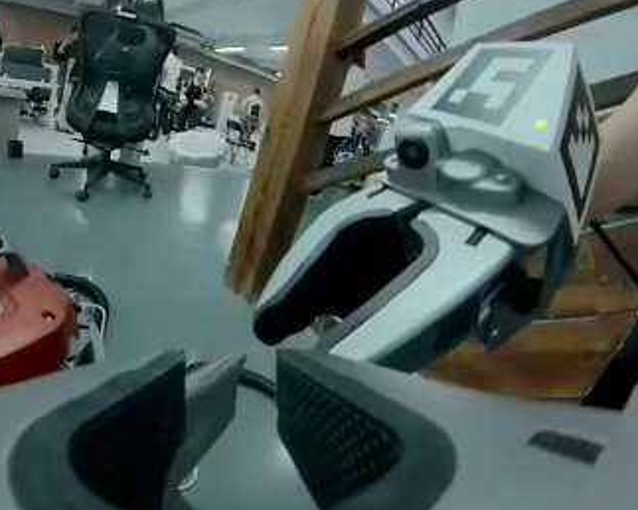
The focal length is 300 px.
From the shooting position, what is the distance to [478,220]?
0.427 feet

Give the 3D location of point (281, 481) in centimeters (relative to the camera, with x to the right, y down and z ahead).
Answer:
(-5.0, 47.2, 56.2)

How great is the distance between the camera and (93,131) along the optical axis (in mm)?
1155

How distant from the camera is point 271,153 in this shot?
91.7 cm

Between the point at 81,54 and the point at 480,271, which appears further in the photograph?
the point at 81,54

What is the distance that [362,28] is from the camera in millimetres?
732

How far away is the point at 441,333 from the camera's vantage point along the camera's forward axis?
115 mm

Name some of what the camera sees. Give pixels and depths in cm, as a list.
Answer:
- black office chair (109, 82): 111.9 cm

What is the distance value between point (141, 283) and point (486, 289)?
103.6cm

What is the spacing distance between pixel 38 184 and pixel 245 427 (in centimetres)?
167.3

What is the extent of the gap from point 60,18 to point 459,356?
725.4 cm

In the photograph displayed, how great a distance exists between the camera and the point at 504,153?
4.86 inches

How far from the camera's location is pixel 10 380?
0.134m

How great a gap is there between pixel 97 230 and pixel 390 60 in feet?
17.503

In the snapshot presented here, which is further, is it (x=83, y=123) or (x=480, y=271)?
(x=83, y=123)

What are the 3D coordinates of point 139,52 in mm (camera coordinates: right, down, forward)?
(-879, -1053, 1131)

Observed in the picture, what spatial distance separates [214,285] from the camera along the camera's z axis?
43.06 inches

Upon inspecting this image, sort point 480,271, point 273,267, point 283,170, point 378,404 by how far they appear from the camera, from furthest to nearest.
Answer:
point 273,267, point 283,170, point 480,271, point 378,404
